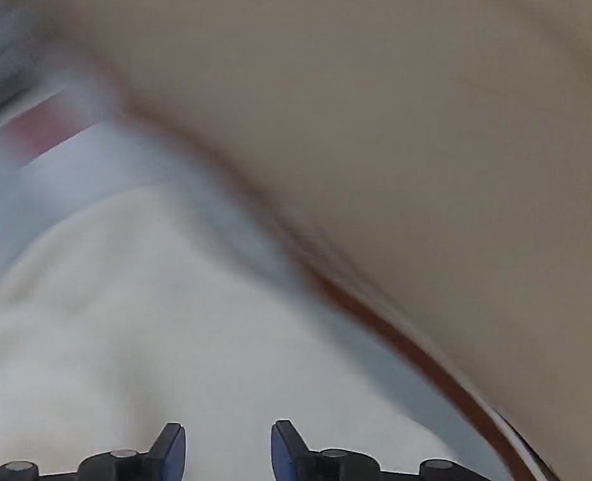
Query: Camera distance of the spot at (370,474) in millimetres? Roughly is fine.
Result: 84
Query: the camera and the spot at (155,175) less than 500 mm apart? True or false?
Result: true
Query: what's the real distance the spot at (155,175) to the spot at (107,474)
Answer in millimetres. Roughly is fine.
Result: 267
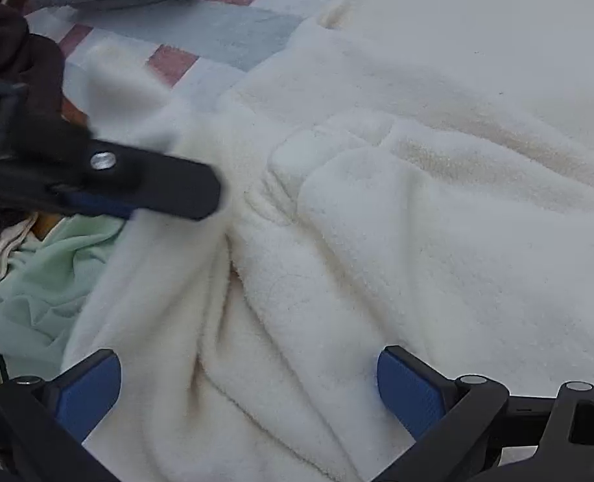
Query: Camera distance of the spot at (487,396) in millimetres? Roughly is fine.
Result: 89
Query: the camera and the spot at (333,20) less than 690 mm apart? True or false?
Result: true
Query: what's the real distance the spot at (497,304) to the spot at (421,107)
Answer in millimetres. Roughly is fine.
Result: 115
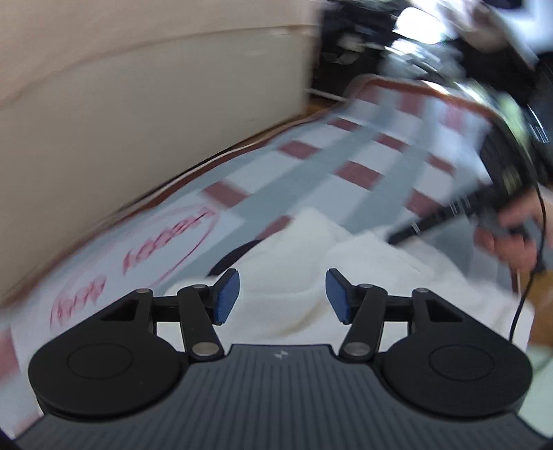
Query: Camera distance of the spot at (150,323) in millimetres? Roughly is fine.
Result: 75
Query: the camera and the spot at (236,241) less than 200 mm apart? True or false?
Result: false
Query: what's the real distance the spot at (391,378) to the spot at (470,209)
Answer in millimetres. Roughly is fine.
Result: 244
